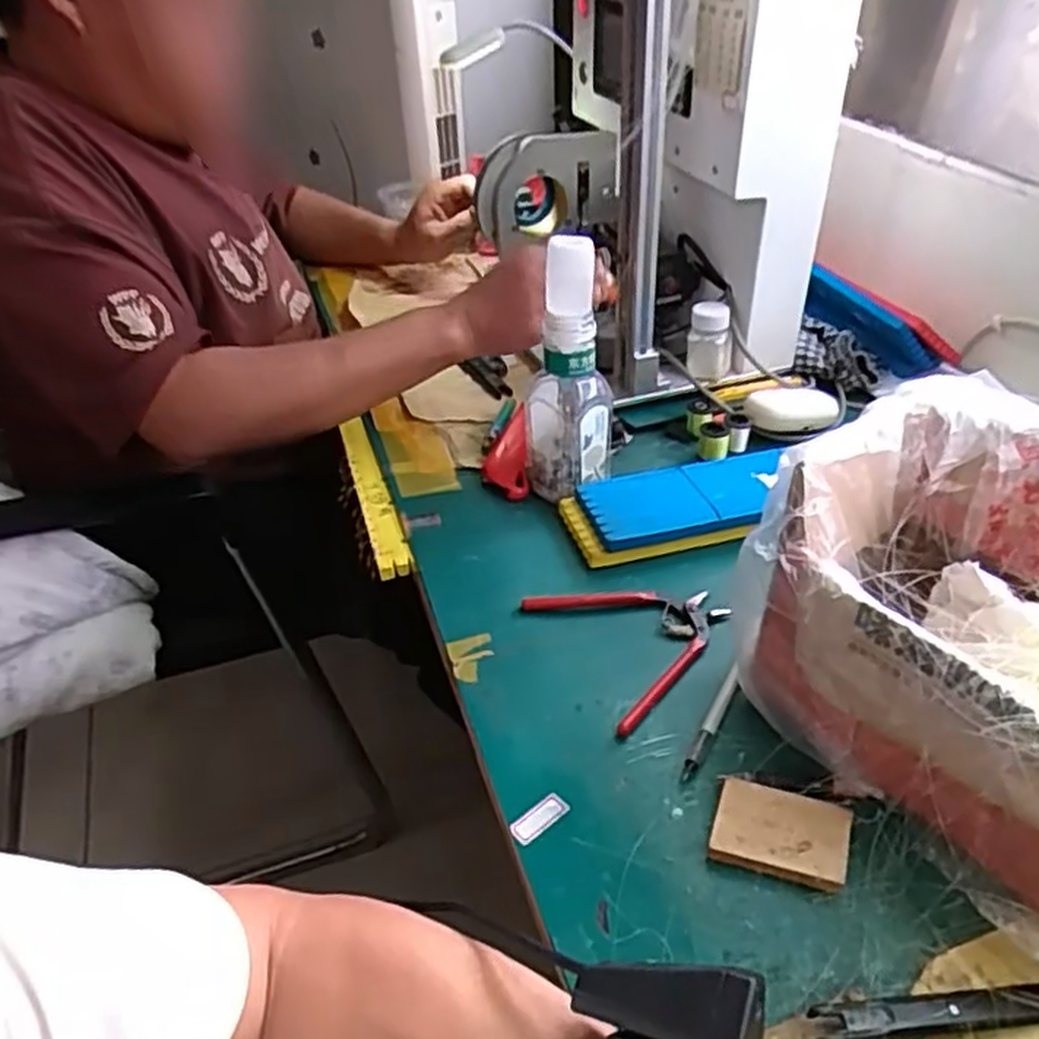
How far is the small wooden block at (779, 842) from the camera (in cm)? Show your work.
Opposite edges: (713, 816), (849, 852)
Actual size across the line of sight ≈ 7.7 cm
Apparent size = sqrt((849 - 713)^2 + (852 - 816)^2) = 141 px
Focal length ≈ 830 px
Distance = focal length * actual size / apparent size = 830 * 7.7 / 141 = 45.3 cm
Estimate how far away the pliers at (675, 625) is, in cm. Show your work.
Opposite edges: (517, 610), (731, 610)
Actual size across the line of sight ≈ 14.8 cm
Apparent size = 731 - 517 = 214 px
Distance = focal length * actual size / apparent size = 830 * 14.8 / 214 = 57.4 cm
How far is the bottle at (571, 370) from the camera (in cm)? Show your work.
Opposite edges: (568, 234), (568, 496)
Actual size across the line of sight ≈ 20.4 cm
Apparent size = 496 - 234 = 262 px
Distance = focal length * actual size / apparent size = 830 * 20.4 / 262 = 64.6 cm
